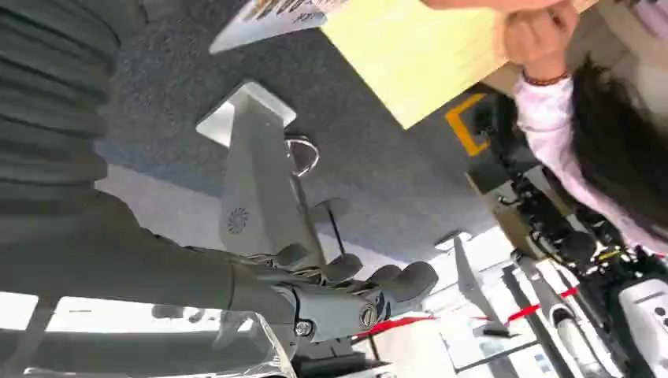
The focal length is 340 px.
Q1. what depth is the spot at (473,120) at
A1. 1.96 m.

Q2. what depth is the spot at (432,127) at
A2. 1.92 m.

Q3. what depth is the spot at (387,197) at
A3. 2.44 m.

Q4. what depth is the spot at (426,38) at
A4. 0.44 m.

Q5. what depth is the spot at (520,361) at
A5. 4.27 m.

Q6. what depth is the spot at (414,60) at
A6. 0.46 m.

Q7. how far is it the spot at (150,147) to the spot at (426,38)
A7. 1.34 m.

